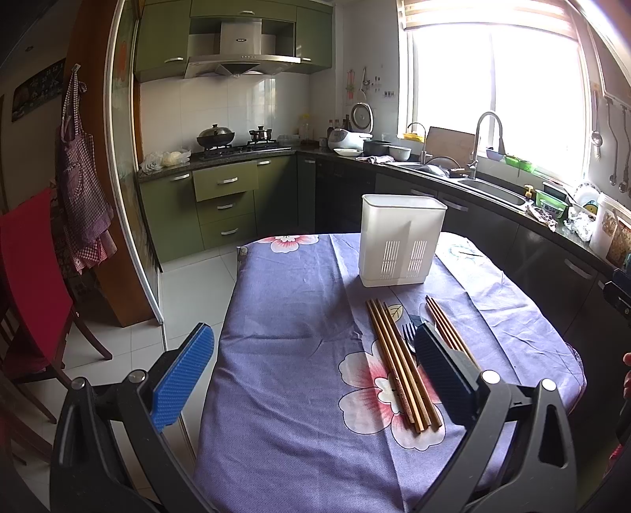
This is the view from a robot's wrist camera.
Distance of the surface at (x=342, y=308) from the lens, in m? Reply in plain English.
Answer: The camera is separated from the surface at (x=342, y=308) by 0.393 meters.
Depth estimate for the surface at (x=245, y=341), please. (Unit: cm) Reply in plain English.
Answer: In this image, the depth of the surface at (x=245, y=341) is roughly 33.1 centimeters.
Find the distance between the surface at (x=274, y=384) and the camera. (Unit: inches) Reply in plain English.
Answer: The surface at (x=274, y=384) is at a depth of 10.7 inches.
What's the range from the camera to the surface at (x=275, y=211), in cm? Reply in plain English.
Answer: From the viewpoint of this photo, the surface at (x=275, y=211) is 205.1 centimeters away.
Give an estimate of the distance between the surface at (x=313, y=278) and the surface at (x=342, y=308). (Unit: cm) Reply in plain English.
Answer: The 3D distance between the surface at (x=313, y=278) and the surface at (x=342, y=308) comes to 10.2 centimeters.
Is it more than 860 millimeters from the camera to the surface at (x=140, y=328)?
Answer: Yes.
